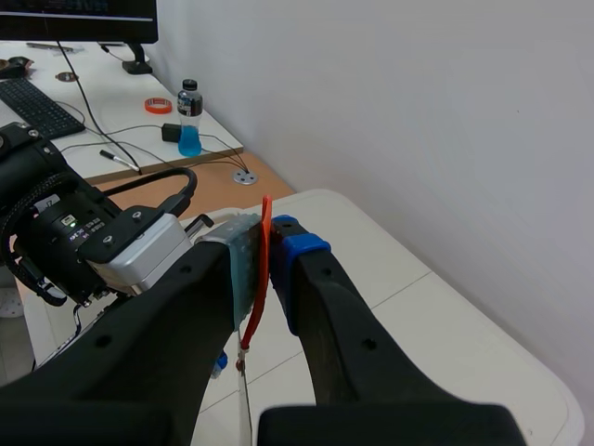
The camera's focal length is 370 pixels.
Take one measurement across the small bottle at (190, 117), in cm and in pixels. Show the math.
Actual span ~ 22.6 cm
Endpoints: (190, 79), (190, 156)
Apparent span = 156 - 79 = 77 px
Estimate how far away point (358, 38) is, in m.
0.745
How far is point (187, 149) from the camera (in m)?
1.097
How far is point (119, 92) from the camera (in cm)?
131.8
